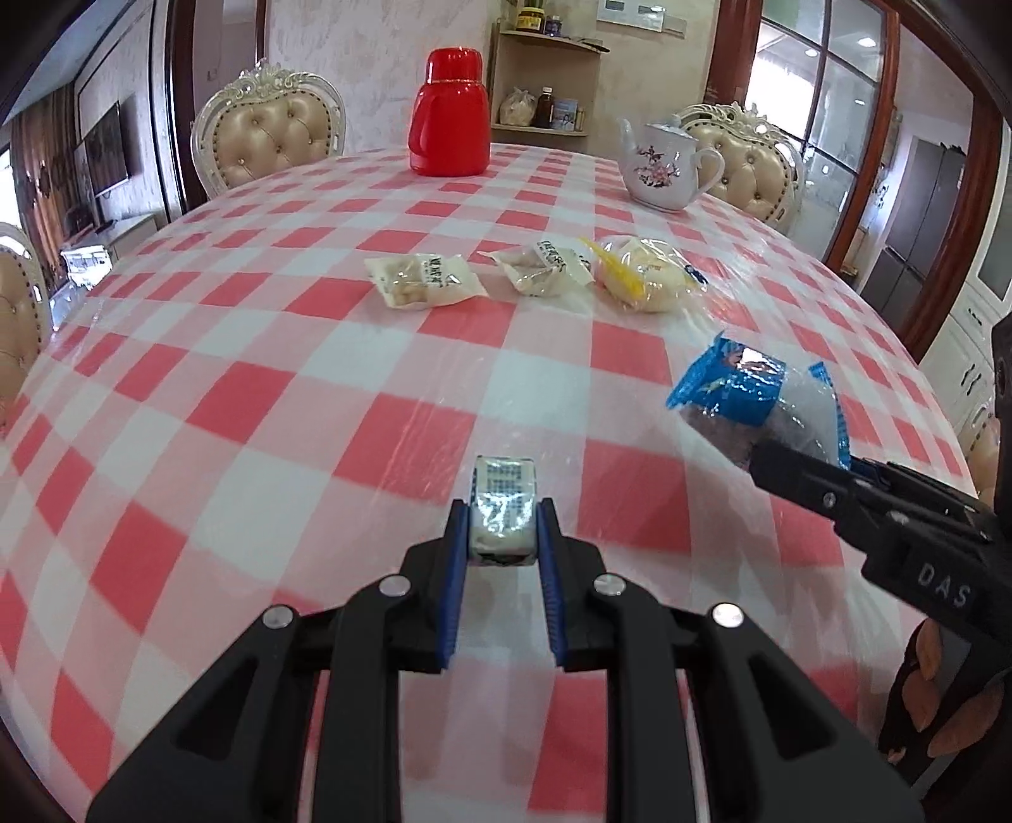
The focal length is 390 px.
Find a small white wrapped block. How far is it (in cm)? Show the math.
Position in the image: (503, 510)
Edge pixels: (502, 566), (505, 457)
Apparent span = sqrt((505 - 502)^2 + (566 - 457)^2) = 109 px
True span ≈ 3.6 cm
Depth = focal length * true span / apparent span = 390 * 3.6 / 109 = 12.9 cm
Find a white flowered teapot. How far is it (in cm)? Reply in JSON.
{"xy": [665, 166], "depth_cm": 47.2}
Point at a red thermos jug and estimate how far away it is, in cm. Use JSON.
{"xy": [450, 114], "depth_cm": 46.8}
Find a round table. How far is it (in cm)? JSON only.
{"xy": [253, 355], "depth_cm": 21.7}
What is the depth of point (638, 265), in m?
0.265
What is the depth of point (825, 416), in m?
0.117
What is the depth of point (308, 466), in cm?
16.7
